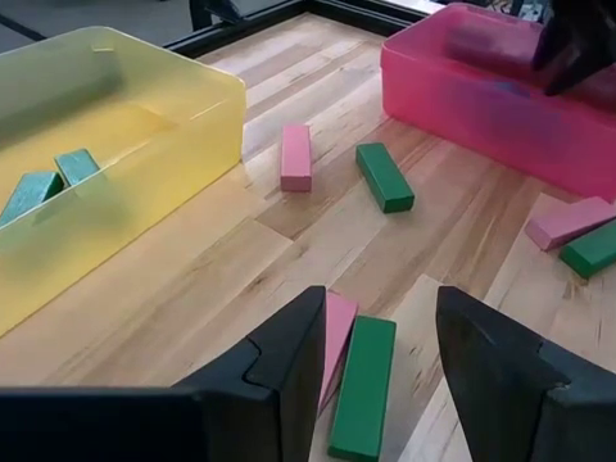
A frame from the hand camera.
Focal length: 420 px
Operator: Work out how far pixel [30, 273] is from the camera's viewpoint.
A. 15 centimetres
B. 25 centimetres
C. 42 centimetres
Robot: B. 25 centimetres
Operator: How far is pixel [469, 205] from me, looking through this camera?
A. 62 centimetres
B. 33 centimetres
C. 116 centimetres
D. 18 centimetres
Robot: B. 33 centimetres
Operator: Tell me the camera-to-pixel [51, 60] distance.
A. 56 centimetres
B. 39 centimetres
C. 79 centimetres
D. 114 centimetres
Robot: B. 39 centimetres
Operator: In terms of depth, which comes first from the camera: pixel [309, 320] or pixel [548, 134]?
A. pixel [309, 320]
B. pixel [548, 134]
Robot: A. pixel [309, 320]
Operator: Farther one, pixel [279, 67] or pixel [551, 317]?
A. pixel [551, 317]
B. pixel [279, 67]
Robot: B. pixel [279, 67]
